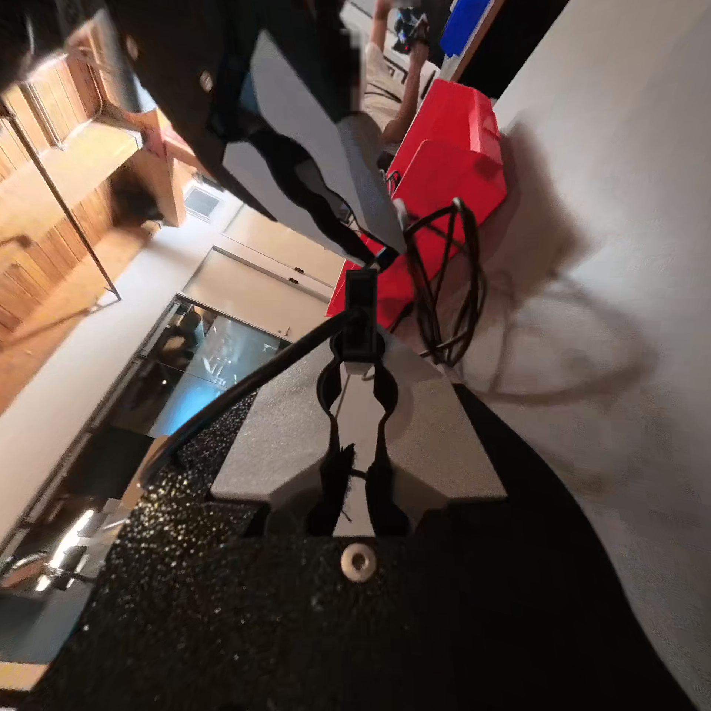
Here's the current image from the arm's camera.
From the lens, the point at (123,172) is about 3.63 meters away.
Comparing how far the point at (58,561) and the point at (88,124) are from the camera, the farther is the point at (88,124).
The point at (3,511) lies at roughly 2.71 meters from the camera.
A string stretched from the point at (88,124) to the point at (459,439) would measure 4.49 meters.
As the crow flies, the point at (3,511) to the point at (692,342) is 4.46 meters.
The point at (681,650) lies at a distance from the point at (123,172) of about 5.14 meters.
